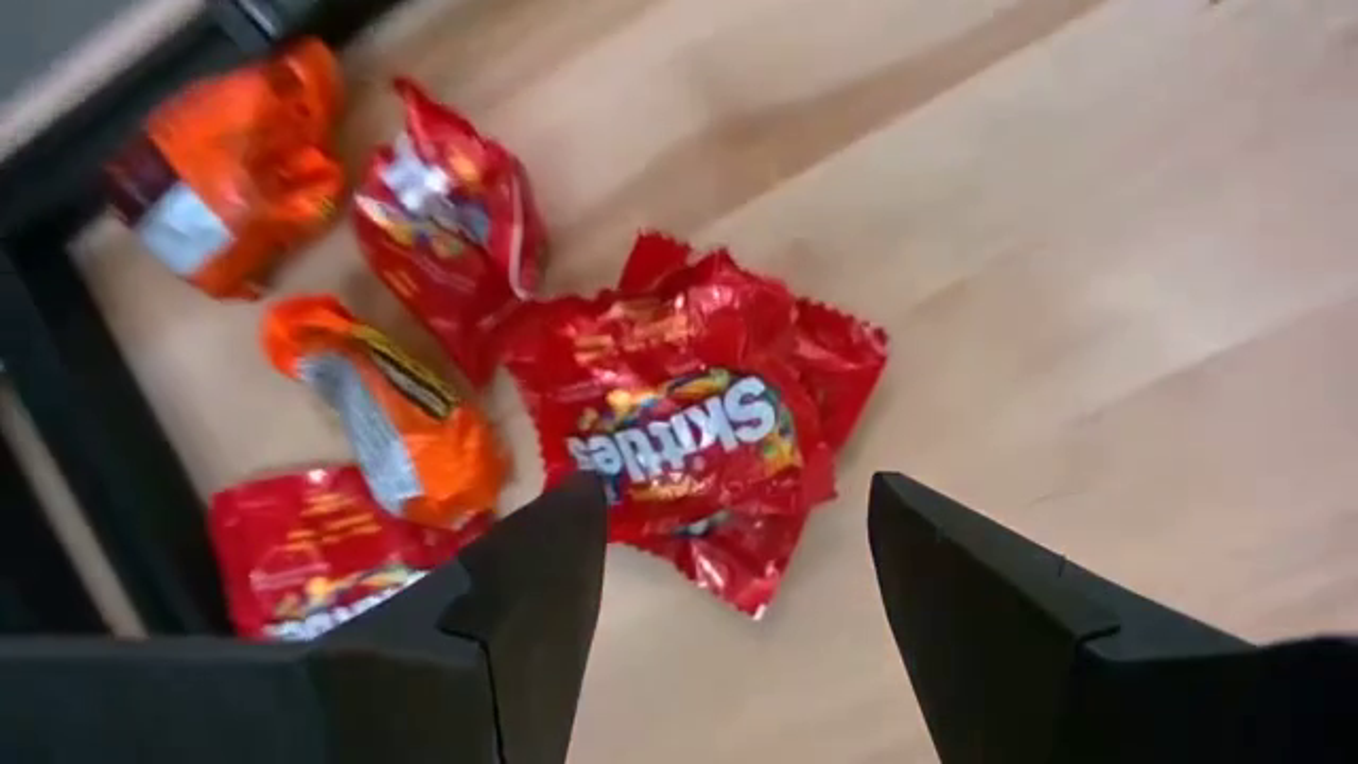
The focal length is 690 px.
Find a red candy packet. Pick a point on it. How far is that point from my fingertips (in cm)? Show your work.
Where the fingertips would meet: pixel (747, 508), depth ≈ 11.0 cm
Red candy packet: pixel (446, 211), depth ≈ 16.4 cm
Ahead = object depth − fingertip depth = 16.4 − 11.0 = 5.4 cm
Right of the fingertips ≈ -6.7 cm
Down from the fingertips ≈ -6.1 cm
Straight-line distance = √(ahead² + right² + down²) = √(5.4² + (-6.7)² + (-6.1)²) = 10.5 cm
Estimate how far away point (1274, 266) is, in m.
0.159
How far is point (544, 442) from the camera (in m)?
0.174
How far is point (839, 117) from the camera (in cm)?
17.0
